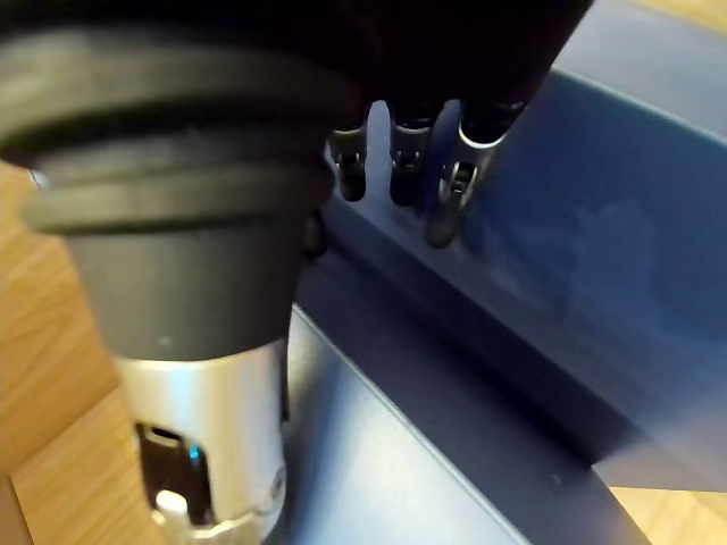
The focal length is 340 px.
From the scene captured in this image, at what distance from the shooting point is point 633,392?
0.134 meters

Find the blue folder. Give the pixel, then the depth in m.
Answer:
(568, 261), 0.116 m

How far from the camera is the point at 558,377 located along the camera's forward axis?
0.158m

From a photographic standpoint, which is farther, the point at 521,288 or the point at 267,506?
the point at 521,288

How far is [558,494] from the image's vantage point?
5.34 inches

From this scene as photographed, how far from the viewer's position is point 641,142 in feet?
0.269

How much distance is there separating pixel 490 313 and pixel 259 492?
0.398 feet

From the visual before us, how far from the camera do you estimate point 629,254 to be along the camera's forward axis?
0.333 ft

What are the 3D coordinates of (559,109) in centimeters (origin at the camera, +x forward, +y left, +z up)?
(8.8, -5.3, 4.6)

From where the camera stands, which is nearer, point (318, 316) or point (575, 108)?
point (575, 108)

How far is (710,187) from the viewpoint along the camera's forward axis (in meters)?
0.079

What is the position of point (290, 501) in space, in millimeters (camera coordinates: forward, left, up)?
(101, 19, -64)

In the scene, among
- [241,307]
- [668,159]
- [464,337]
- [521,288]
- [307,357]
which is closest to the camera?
[241,307]

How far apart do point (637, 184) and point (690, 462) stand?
224 mm

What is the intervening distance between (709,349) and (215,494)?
14.7cm

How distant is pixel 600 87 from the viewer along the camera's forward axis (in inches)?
3.18

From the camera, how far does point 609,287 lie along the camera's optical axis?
0.112m

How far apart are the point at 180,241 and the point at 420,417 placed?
0.279 ft
